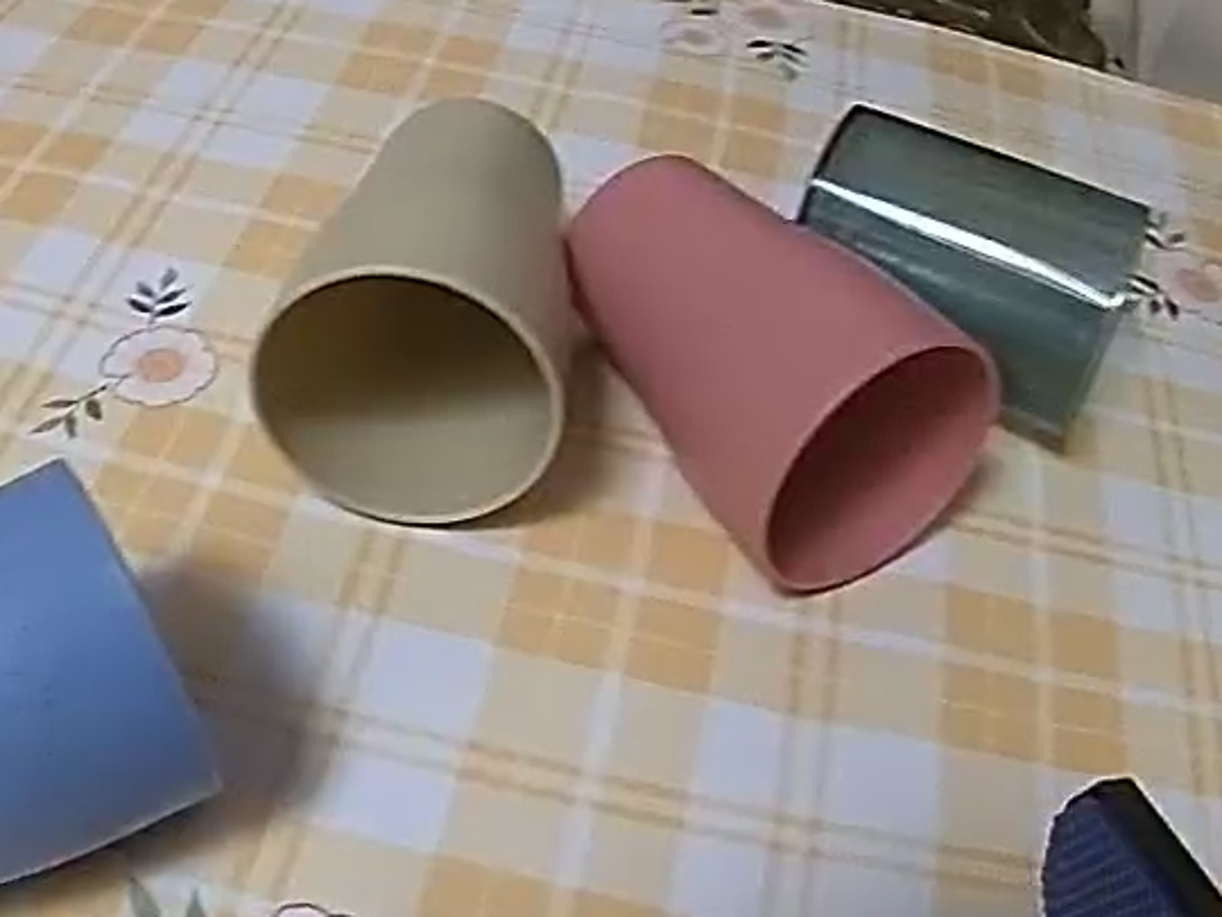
Which direction, right or left, would you tug the pink cup to get it farther from the middle of the image? -> right
Is a right pan the correct fix for the pink cup being off-centre? -> yes
